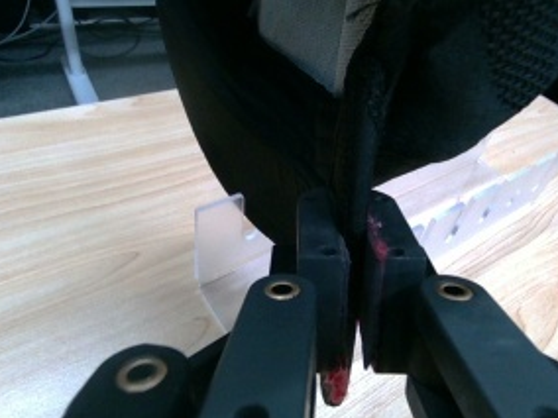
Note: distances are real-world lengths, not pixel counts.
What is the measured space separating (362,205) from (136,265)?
0.689ft

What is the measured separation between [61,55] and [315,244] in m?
1.78

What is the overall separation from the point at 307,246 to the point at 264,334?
0.03 metres

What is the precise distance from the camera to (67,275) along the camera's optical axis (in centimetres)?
25.5

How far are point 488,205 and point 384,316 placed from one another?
9.54 inches

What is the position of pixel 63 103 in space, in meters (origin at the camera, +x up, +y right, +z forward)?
(0.351, -0.709, 1.424)

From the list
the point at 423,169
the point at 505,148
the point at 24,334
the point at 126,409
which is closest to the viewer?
the point at 126,409

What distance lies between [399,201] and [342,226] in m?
0.27

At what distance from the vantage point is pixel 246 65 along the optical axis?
0.13m

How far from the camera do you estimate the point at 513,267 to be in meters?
0.31

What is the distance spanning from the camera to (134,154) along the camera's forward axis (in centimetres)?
33.8

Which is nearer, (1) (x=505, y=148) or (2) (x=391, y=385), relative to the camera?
(2) (x=391, y=385)

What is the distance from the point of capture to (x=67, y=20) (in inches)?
53.28

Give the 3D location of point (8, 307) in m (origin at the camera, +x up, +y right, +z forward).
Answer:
(-0.053, -0.146, 0.237)

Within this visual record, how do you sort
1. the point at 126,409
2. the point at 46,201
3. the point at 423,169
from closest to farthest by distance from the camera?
the point at 126,409, the point at 46,201, the point at 423,169

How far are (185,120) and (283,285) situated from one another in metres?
0.33

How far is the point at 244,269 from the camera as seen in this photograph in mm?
271

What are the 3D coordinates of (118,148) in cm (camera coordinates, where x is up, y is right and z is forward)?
(4.8, -12.6, 34.0)

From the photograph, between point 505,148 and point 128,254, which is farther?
point 505,148

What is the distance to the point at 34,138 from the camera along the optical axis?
33.5 centimetres

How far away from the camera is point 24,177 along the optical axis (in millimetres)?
305

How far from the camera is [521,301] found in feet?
0.94

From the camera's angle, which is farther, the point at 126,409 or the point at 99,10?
the point at 99,10
